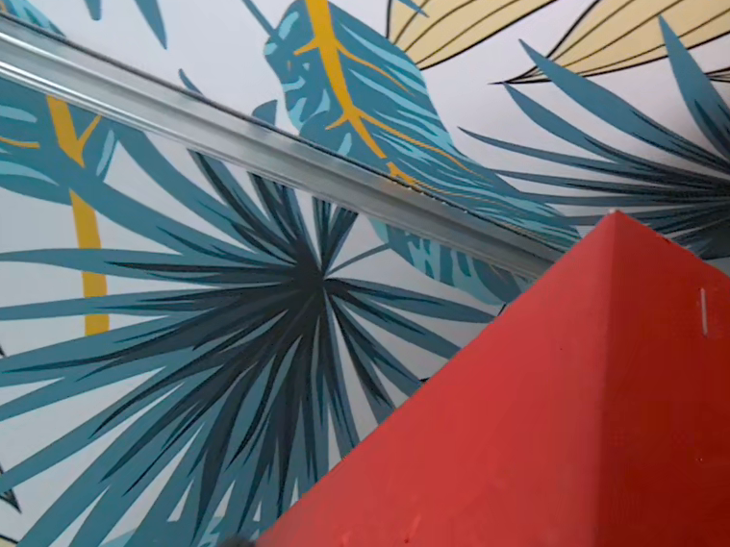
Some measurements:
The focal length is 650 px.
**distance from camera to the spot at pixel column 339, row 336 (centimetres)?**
63.2cm

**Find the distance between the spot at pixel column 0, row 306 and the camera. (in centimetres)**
58.1cm

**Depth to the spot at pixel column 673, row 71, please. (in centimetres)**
28.2cm

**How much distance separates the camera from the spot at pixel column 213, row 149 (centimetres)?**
60.1cm

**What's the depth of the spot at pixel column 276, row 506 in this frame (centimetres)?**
61.0cm

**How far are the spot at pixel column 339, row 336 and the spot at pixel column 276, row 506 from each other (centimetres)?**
13.7cm

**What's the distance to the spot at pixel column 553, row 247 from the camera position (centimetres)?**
61.7cm

